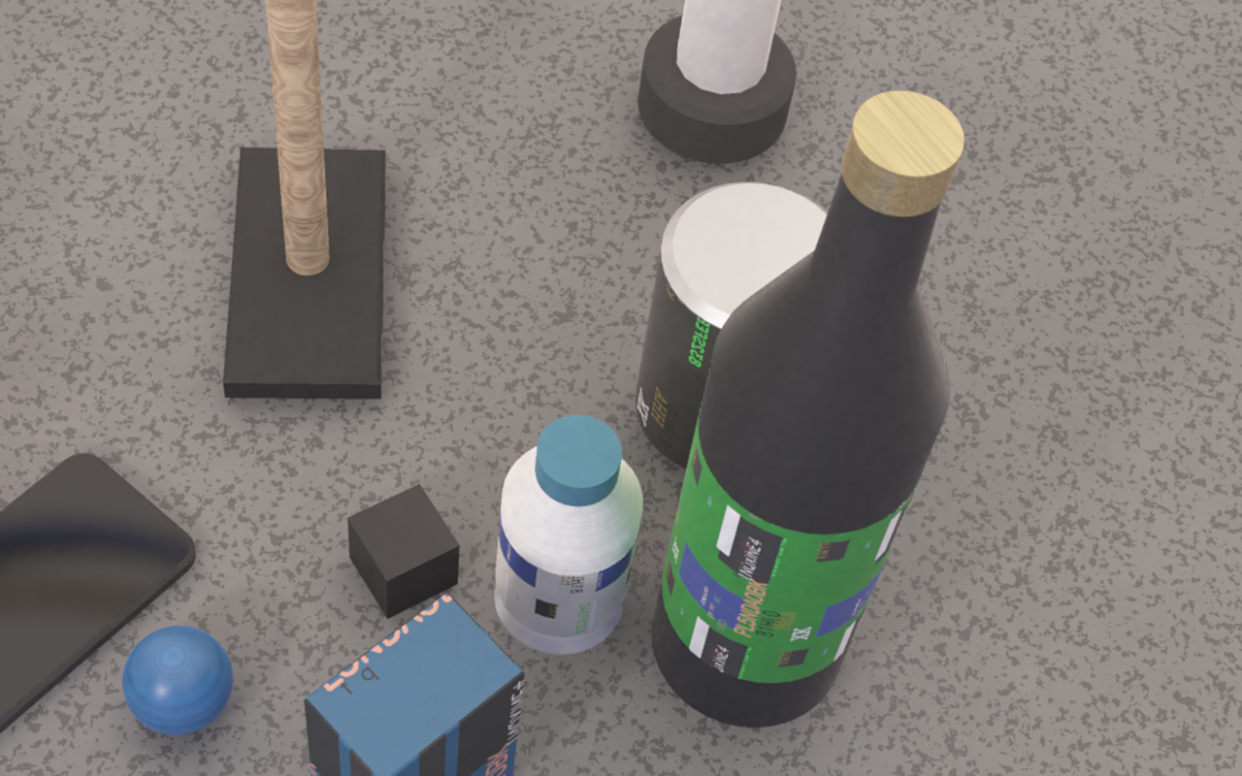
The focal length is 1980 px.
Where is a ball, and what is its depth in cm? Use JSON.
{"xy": [178, 680], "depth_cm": 70.6}
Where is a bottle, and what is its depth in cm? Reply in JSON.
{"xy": [811, 436], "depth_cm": 59.7}
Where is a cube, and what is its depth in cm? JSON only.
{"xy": [403, 550], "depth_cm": 75.0}
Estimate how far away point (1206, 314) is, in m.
0.890
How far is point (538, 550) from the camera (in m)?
0.705
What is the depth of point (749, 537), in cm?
64.6
